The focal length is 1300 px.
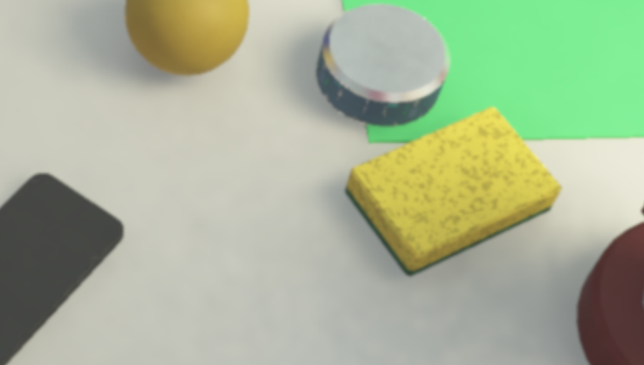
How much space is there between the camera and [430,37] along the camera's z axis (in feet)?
2.89

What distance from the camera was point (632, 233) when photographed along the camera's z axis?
0.82 m

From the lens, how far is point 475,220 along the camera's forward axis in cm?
81.3

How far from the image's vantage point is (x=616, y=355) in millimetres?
768

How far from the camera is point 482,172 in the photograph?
83.6cm

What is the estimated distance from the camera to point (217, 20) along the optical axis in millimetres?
828

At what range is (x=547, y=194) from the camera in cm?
83.5
